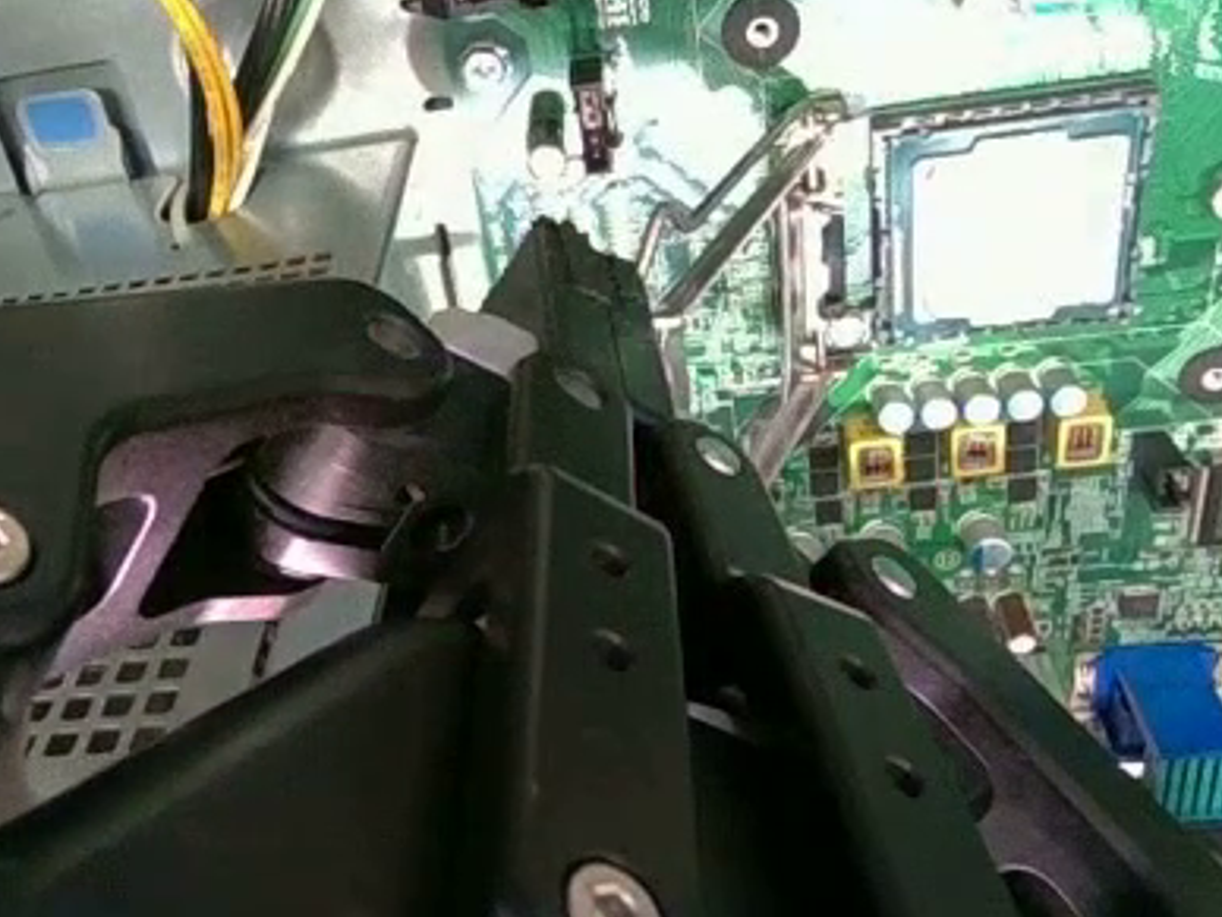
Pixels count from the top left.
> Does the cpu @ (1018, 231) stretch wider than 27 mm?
Yes
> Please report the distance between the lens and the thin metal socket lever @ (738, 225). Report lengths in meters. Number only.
0.210
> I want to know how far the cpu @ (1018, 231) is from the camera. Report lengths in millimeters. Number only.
201
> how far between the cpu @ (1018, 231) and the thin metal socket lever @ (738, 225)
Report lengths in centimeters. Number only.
4.5
